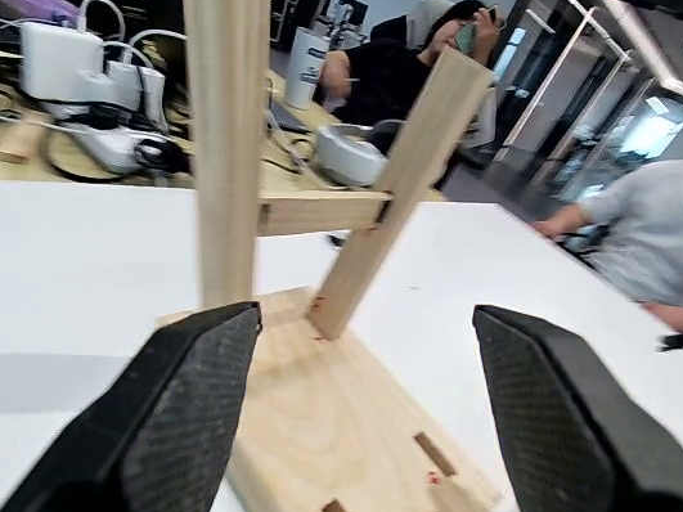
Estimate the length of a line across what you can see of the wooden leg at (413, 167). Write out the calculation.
Real span ≈ 20.6 cm
Edge pixels: (323, 335), (470, 61)
Apparent span = √((470 - 323)² + (335 - 61)²) = 311 px
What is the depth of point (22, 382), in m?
0.23
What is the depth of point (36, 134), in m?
0.43
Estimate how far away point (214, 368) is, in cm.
7.4
